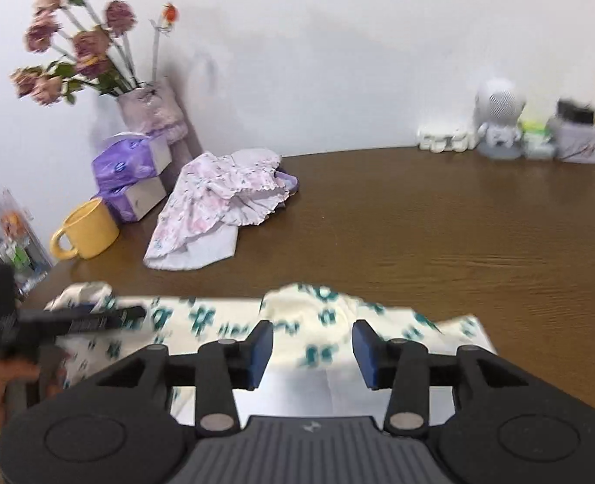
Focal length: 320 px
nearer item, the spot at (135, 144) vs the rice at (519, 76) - Not in this picture.
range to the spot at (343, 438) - 2 in.
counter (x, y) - (465, 233)
